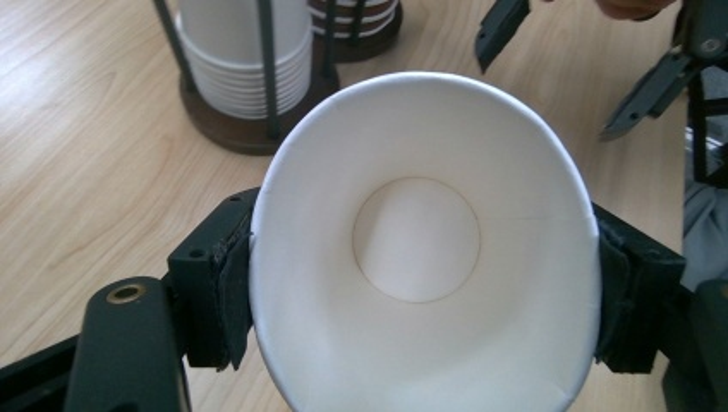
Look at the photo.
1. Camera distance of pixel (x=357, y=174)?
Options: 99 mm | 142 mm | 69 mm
99 mm
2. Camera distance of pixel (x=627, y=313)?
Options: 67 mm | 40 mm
67 mm
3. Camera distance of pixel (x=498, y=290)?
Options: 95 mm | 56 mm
95 mm
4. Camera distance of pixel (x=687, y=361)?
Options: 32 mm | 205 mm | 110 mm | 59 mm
59 mm
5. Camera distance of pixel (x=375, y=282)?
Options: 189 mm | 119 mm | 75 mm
119 mm
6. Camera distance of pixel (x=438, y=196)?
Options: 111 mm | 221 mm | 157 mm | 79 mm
111 mm
